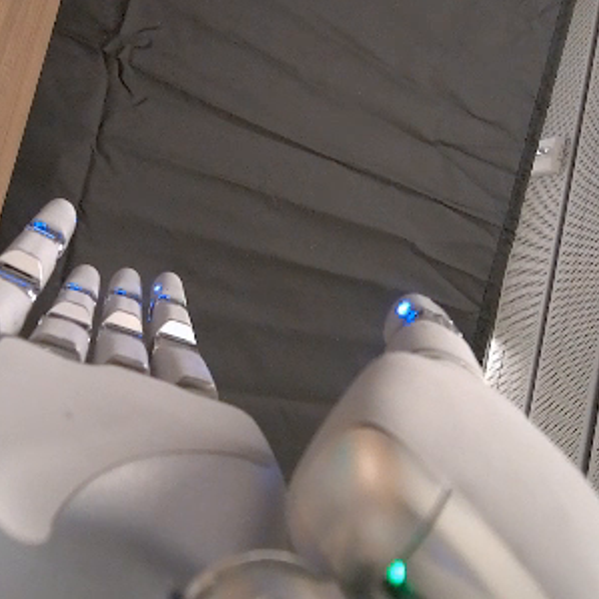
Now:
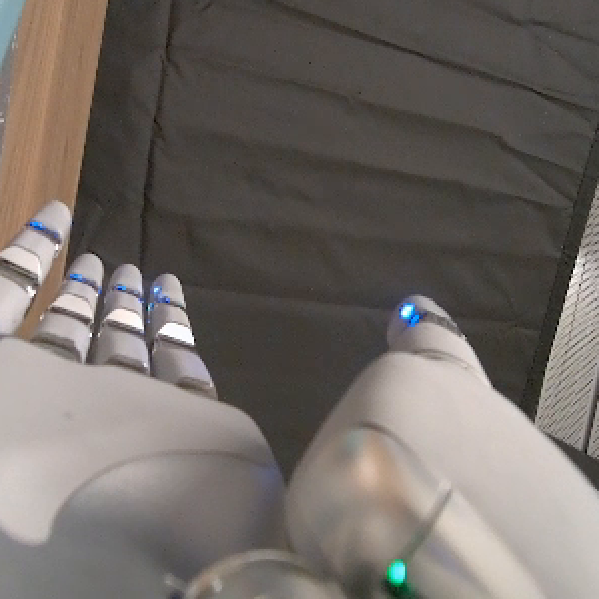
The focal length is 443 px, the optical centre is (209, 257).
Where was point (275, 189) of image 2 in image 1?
[198, 278]
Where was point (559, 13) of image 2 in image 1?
[465, 137]
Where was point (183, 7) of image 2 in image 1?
[116, 100]
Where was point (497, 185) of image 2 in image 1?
[411, 287]
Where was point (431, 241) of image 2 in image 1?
[349, 337]
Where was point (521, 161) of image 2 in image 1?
[432, 266]
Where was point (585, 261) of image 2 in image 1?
[499, 357]
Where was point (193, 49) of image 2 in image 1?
[123, 139]
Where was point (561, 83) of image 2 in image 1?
[467, 199]
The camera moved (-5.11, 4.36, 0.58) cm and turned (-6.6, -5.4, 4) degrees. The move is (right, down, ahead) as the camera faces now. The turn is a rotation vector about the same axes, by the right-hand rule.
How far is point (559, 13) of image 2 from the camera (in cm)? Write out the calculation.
In image 1: (465, 137)
Lens distortion: small, but non-square pixels can throw off triangulation
Estimated depth ≈ 71.2 cm
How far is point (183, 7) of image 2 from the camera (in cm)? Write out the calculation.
In image 1: (116, 100)
Lens distortion: small, but non-square pixels can throw off triangulation
Estimated depth ≈ 58.0 cm
